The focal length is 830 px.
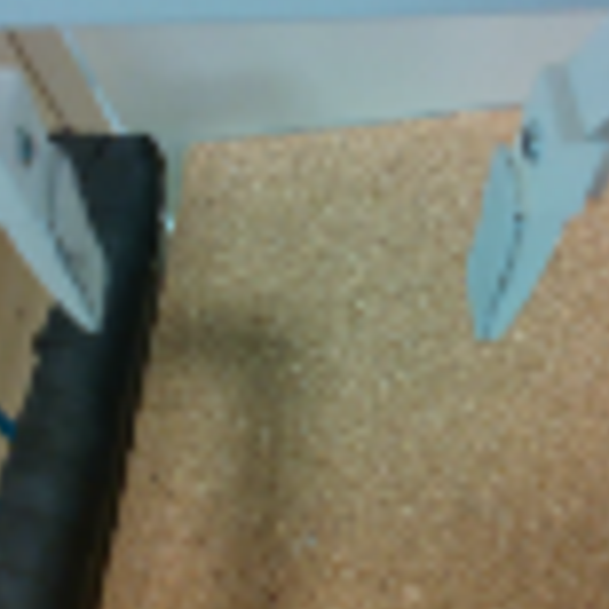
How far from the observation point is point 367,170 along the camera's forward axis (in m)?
0.50

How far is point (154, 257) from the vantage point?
30.4cm

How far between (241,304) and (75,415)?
211 millimetres

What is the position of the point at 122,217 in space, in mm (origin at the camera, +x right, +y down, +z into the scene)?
(-64, -31, 295)

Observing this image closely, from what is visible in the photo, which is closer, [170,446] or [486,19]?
[170,446]

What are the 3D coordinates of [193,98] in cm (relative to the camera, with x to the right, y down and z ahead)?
(-6.8, -12.7, 51.2)

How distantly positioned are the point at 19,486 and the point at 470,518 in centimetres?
20.3

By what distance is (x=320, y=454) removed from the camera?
0.40 meters

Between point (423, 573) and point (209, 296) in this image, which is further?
point (209, 296)

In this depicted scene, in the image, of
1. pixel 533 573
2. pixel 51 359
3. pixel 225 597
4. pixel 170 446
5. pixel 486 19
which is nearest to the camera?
pixel 51 359

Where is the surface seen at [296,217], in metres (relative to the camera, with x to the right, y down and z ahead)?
(-0.005, -0.051, 0.487)

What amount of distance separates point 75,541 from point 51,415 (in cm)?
3.9

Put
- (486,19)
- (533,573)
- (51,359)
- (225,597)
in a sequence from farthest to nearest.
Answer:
(486,19) → (225,597) → (533,573) → (51,359)

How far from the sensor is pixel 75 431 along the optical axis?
0.25 meters

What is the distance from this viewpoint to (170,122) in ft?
1.74

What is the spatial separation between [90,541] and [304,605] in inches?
5.63

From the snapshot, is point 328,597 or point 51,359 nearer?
point 51,359

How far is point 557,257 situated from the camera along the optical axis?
0.43m

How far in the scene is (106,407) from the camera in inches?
10.27

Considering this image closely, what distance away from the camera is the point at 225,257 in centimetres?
48.1

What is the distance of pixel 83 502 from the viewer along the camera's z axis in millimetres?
243

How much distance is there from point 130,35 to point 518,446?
31.1 cm

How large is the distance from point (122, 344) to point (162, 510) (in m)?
0.15
